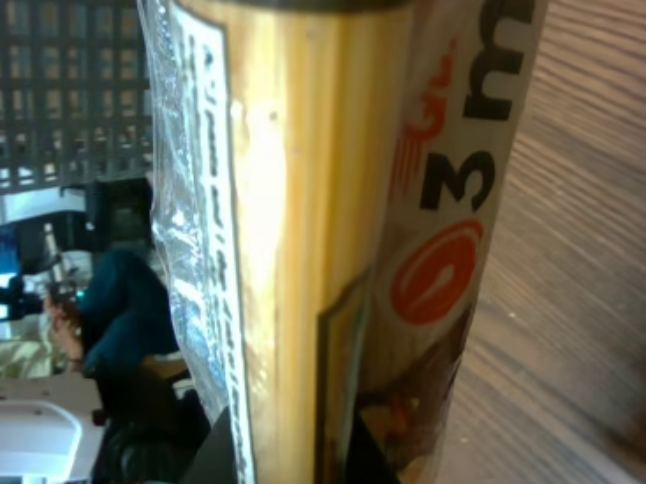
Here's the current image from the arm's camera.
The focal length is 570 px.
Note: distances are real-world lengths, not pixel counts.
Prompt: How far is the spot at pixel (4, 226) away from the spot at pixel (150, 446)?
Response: Approximately 296.8 cm

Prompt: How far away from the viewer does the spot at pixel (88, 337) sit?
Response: Approximately 207.5 cm

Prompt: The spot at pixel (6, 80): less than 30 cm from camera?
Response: No

